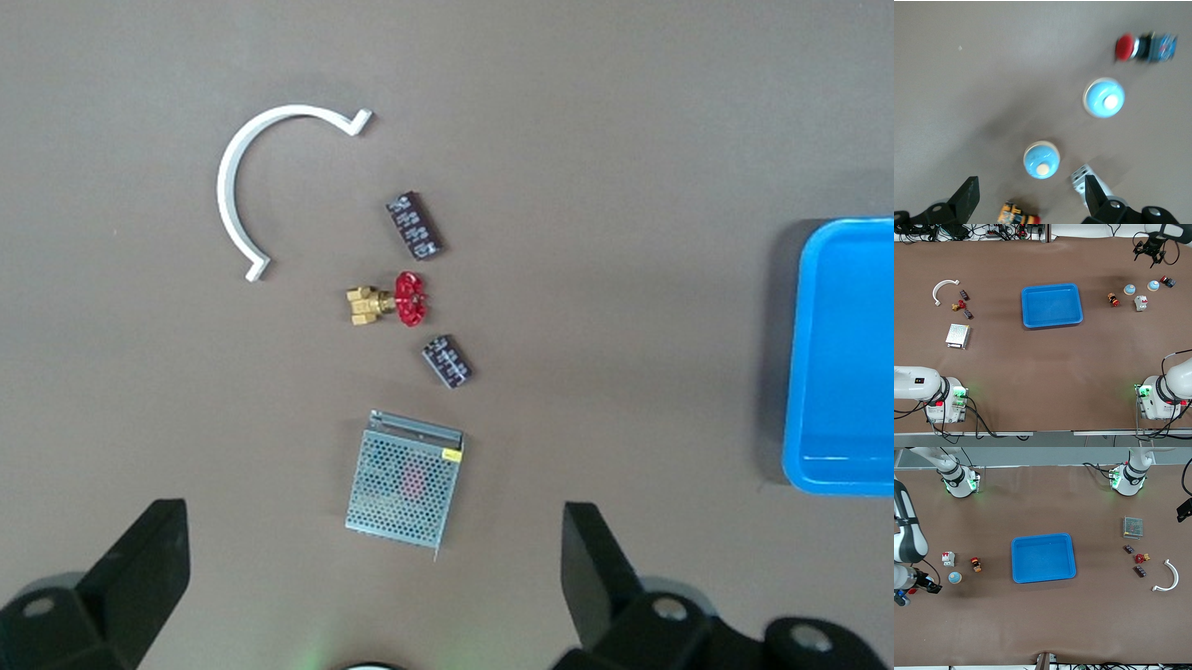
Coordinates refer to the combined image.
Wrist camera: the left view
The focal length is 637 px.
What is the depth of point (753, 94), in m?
0.569
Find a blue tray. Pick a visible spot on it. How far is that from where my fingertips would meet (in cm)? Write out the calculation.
Where the fingertips would meet: at (375, 537), depth ≈ 16.4 cm
Blue tray: at (868, 470), depth ≈ 60.5 cm
Forward = object depth - fingertip depth = 60.5 - 16.4 = 44.1 cm
Right of the fingertips ≈ 44.7 cm
Down from the fingertips ≈ 10.5 cm
Distance = sqrt(forward^2 + right^2 + down^2) = sqrt(44.1^2 + 44.7^2 + 10.5^2) = 63.7 cm
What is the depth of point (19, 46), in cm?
61.9
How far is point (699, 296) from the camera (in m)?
0.607
